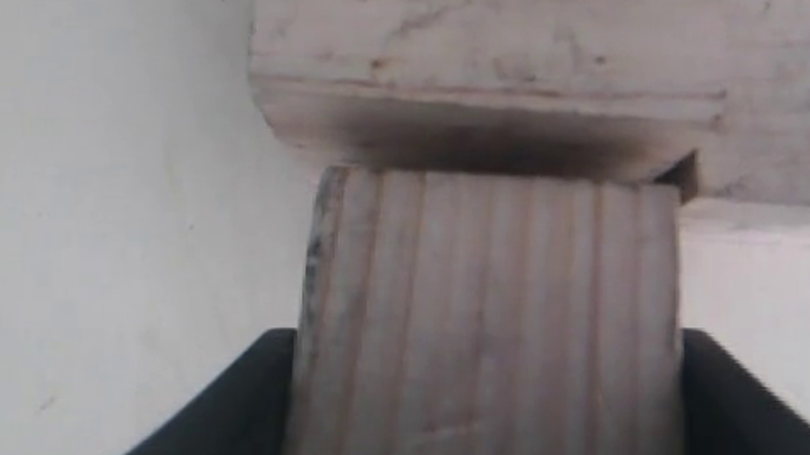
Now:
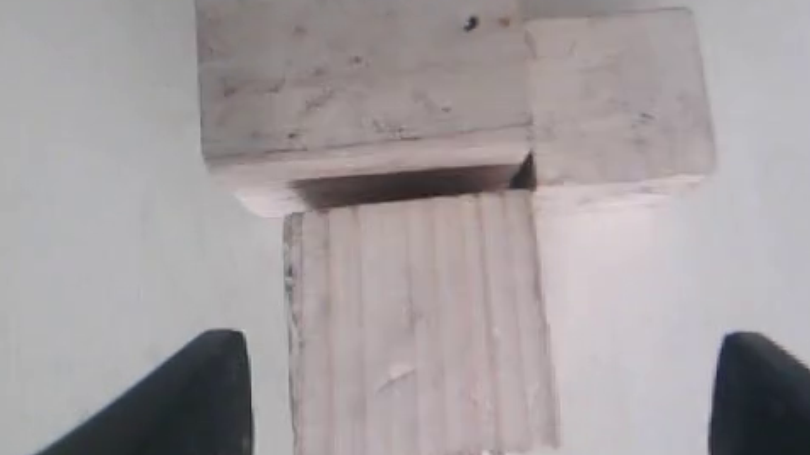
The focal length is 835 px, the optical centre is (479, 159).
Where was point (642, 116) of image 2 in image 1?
out of view
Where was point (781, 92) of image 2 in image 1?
out of view
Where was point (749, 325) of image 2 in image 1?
out of view
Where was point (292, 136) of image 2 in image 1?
[377, 65]
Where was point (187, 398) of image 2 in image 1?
on the gripper
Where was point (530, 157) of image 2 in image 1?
[695, 151]
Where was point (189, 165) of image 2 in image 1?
[229, 105]
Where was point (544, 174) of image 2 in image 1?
[709, 178]
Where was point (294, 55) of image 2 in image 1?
out of view
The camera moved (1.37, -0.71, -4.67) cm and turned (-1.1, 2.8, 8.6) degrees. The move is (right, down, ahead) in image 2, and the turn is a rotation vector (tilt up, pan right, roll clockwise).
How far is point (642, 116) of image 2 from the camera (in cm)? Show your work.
Match in image 1: out of view, so can't triangulate
Depth by eye ≈ 17.3 cm
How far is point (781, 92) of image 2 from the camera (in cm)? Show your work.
Match in image 1: out of view, so can't triangulate
Depth by eye ≈ 22.0 cm
